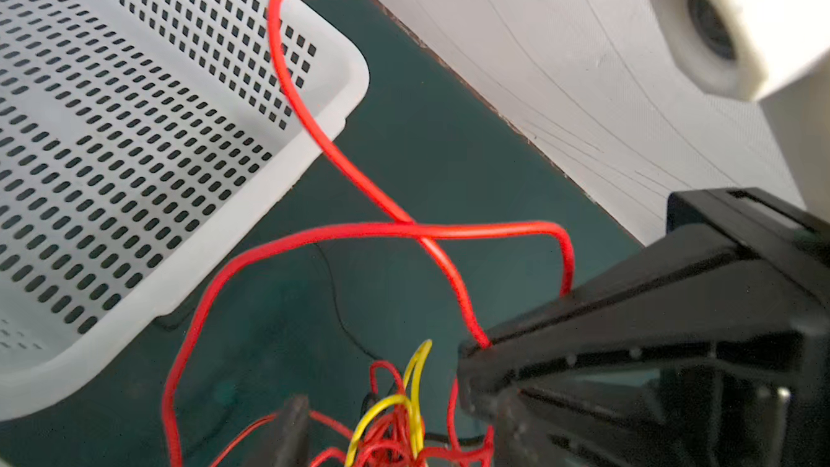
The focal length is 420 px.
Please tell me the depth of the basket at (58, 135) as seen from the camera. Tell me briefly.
About 28.8 centimetres from the camera.
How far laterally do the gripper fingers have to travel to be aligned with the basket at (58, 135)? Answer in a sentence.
I'd say 23.3 centimetres to the left.
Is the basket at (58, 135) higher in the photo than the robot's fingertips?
Yes.
